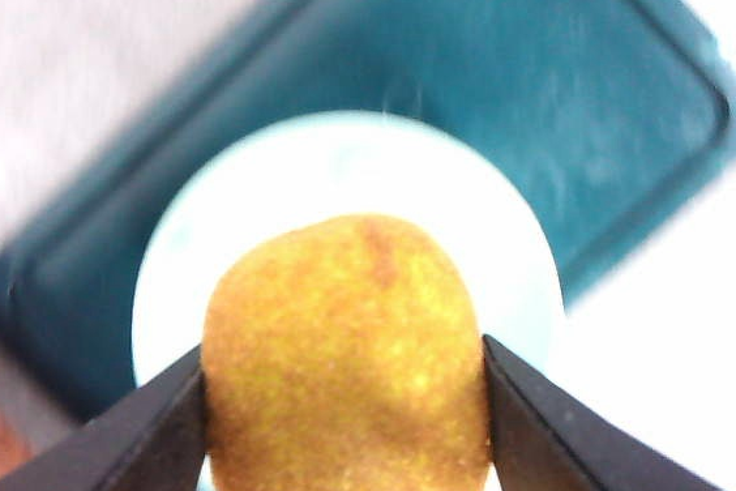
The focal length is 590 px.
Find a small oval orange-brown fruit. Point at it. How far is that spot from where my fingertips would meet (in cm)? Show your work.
Where the fingertips would meet: at (353, 354), depth ≈ 12.3 cm
Small oval orange-brown fruit: at (346, 400), depth ≈ 10.0 cm
Forward = object depth - fingertip depth = 10.0 - 12.3 = -2.3 cm
Right of the fingertips ≈ -0.1 cm
Down from the fingertips ≈ 0.2 cm
Total distance = √(forward² + right² + down²) = √((-2.3)² + (-0.1)² + 0.2²) = 2.3 cm
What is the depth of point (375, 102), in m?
0.22
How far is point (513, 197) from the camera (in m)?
0.17
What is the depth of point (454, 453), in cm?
10.2
